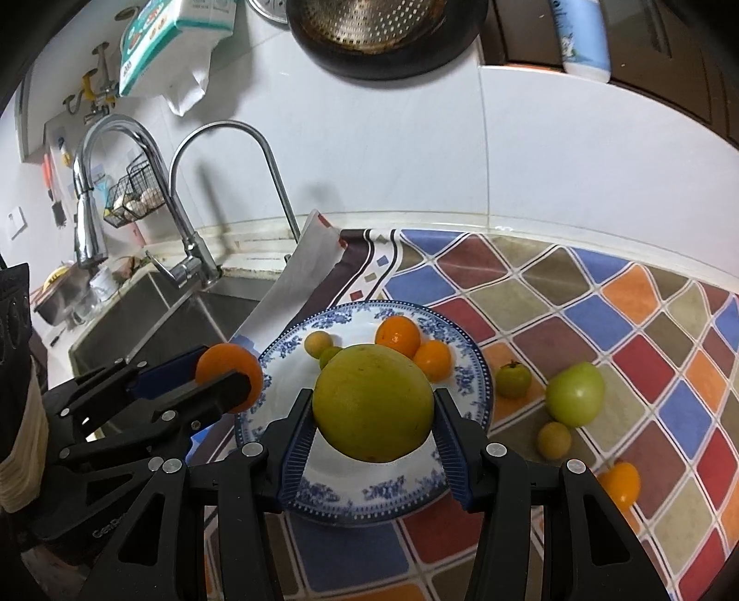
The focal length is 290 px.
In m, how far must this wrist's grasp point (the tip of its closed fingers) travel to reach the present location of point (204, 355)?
0.10

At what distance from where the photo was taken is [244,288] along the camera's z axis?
45.5 cm

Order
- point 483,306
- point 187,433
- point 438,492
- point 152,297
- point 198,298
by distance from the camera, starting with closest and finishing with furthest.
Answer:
1. point 187,433
2. point 438,492
3. point 483,306
4. point 198,298
5. point 152,297

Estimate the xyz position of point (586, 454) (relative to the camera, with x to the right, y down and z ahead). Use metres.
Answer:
(0.161, 0.103, 0.153)

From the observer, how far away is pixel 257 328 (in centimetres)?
31.7

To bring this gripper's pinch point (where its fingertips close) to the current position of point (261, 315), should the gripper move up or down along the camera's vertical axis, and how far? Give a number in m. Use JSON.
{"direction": "up", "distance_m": 0.040}

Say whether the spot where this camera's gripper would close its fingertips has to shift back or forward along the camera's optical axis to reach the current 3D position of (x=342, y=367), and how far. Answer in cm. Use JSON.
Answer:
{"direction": "back", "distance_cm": 2.1}

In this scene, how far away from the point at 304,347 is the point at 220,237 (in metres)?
0.42

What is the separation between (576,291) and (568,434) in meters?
0.20

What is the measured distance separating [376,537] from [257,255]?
0.50 meters

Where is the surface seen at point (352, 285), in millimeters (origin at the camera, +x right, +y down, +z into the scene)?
(-27, -42, 361)

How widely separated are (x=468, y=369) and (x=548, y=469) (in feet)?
0.52

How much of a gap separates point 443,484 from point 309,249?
301 millimetres

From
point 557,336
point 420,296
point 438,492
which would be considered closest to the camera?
point 438,492

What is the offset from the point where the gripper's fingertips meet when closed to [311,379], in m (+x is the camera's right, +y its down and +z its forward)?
(-0.059, 0.020, 0.128)

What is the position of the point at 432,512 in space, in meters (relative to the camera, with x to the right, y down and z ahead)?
(0.039, 0.130, 0.156)

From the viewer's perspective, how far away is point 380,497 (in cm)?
16.1

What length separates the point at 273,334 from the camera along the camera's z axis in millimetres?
323

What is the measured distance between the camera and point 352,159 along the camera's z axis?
1.106 feet

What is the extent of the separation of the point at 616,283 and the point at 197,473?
0.40 meters

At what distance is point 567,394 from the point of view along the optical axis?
0.16m

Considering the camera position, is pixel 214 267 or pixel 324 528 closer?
pixel 324 528

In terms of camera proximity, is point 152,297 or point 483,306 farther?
point 152,297

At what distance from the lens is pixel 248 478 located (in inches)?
2.52

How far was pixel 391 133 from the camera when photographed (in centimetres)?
29.3

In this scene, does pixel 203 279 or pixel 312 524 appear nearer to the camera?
pixel 312 524

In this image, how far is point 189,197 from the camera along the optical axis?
1.671 feet
